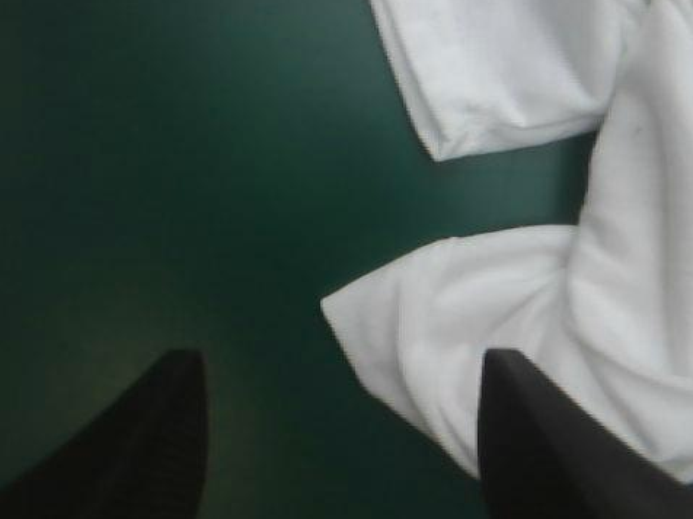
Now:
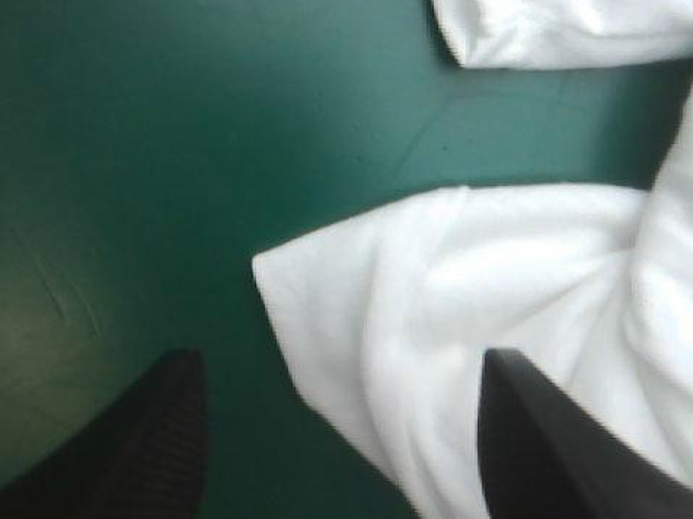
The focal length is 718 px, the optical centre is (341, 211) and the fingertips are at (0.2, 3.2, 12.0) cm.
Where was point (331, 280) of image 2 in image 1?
[373, 309]
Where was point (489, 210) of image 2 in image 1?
[471, 251]
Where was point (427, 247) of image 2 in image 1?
[432, 281]
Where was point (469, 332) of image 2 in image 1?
[468, 334]
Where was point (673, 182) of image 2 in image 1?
[586, 219]
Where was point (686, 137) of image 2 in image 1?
[591, 188]
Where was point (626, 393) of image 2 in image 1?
[574, 364]
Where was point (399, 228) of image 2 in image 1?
[413, 271]
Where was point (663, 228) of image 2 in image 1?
[583, 251]
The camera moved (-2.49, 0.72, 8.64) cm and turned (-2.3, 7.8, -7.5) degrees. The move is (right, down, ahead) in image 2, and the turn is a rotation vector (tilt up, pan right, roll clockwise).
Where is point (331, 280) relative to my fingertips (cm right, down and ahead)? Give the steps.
In image 1: (373, 309)
Lens distortion: small
Corrected for the turn = (373, 309) rotated by (2.3, -7.8, 7.5) degrees = (264, 277)
Disparity in x = 264 - 331 = -67 px
Pixels from centre = 264 - 341 = -77 px
Depth = (focal length × move right - pixels from centre × move ahead) / disparity = (718 × (-2.49) - (-77) × 8.64) / (-67) = (-1787.82 - (-665.28)) / (-67) = -1122.54 / (-67) = 16.8 cm
Right of the camera = (x - centre x) × depth / focal length = (331 - 341) × 16.8 / 718 = -0.2 cm
Down from the camera = (y - centre y) × depth / focal length = (280 - 211) × 16.8 / 718 = 1.6 cm
Offset = (right, down, depth) - fingertips = (-0.2, 1.6, 16.8) - (0.2, 3.2, 12.0) = (-0.4, -1.6, 4.8) cm
If I closed now, would that point be between the fingertips? no
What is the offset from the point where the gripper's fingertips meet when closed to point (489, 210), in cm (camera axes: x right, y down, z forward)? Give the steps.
In image 1: (471, 251)
Lens distortion: small
Corrected for the turn = (471, 251) rotated by (2.3, -7.8, 7.5) degrees = (368, 232)
Disparity in x = 368 - 489 = -121 px
Pixels from centre = 368 - 341 = 27 px
Depth = (focal length × move right - pixels from centre × move ahead) / disparity = (718 × (-2.49) - 27 × 8.64) / (-121) = (-1787.82 - 233.28) / (-121) = -2021.1 / (-121) = 16.7 cm
Right of the camera = (x - centre x) × depth / focal length = (489 - 341) × 16.7 / 718 = 3.4 cm
Down from the camera = (y - centre y) × depth / focal length = (210 - 211) × 16.7 / 718 = 0.0 cm
Offset = (right, down, depth) - fingertips = (3.4, 0.0, 16.7) - (0.2, 3.2, 12.0) = (3.2, -3.2, 4.7) cm
If I closed now, would that point be between the fingertips? no
